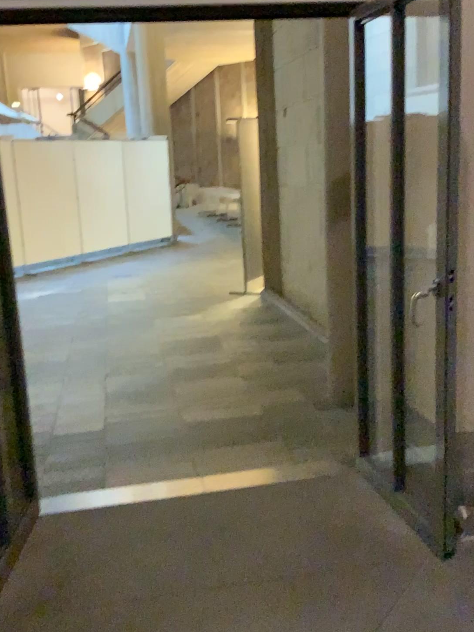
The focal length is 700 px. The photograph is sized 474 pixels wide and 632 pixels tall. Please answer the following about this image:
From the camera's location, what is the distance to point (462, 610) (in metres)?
2.41

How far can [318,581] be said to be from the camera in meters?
2.60

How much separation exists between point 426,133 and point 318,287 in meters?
2.13

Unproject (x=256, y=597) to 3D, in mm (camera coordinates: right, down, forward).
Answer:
(68, 999, 2520)

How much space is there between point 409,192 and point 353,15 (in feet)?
2.57

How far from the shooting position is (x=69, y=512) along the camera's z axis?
3.17 m

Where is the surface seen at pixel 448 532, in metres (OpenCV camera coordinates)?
(0.80, 0.82, 2.69)

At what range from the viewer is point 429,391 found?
9.90ft

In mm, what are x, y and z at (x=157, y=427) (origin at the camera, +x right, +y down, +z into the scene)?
(-460, 650, 4082)

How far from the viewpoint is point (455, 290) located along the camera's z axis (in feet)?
9.30

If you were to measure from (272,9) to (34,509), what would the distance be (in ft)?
8.01

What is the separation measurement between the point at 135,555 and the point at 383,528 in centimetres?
102

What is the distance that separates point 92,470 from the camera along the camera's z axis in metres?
3.57

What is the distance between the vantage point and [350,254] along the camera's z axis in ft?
12.5

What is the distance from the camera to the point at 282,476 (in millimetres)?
3436

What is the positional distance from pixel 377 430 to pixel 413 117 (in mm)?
1528

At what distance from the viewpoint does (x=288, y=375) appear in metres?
4.90

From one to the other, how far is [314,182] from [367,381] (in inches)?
76.0
